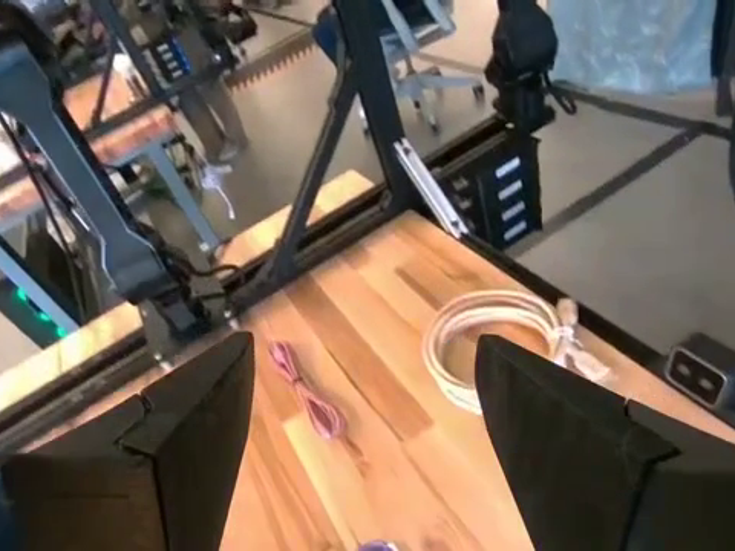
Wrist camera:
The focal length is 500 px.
ok so the point at <195, 213> and the point at <582, 130>, which one is further away from the camera in this shot
point at <582, 130>

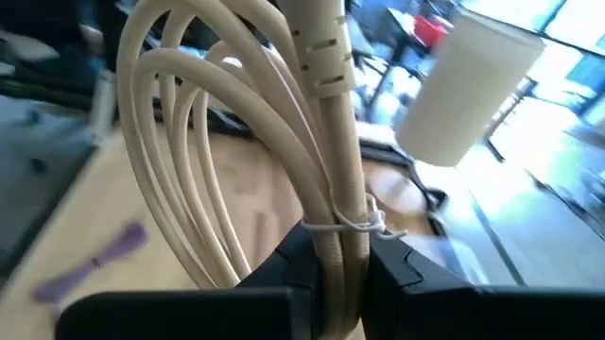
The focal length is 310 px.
ok so the point at <570, 50> and the point at <24, 34>, which one is further away from the camera in this shot
point at <570, 50>

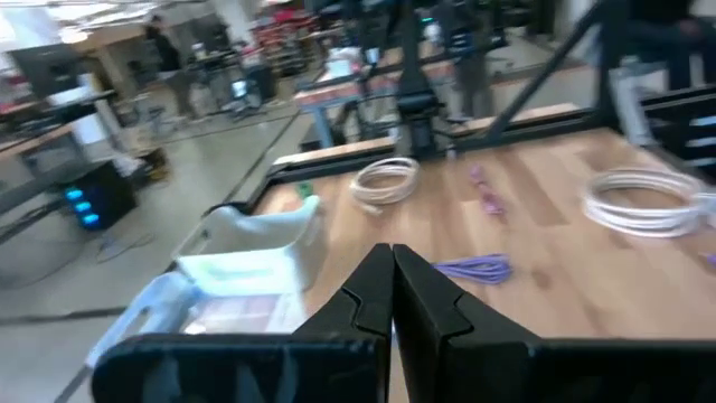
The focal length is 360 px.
ok so the point at <165, 61> and the point at <652, 197>, which one is further away from the camera in this shot
point at <165, 61>

